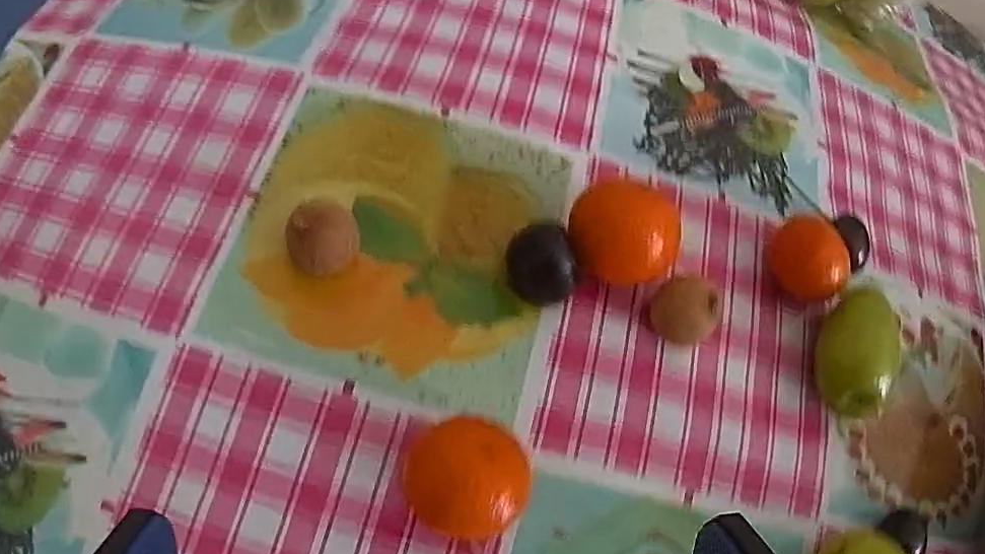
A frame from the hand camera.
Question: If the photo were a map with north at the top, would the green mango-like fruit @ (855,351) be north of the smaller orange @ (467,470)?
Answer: yes

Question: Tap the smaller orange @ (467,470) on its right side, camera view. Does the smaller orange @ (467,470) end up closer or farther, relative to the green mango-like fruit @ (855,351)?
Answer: farther

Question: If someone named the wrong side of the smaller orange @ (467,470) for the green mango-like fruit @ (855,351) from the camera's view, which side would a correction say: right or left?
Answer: right

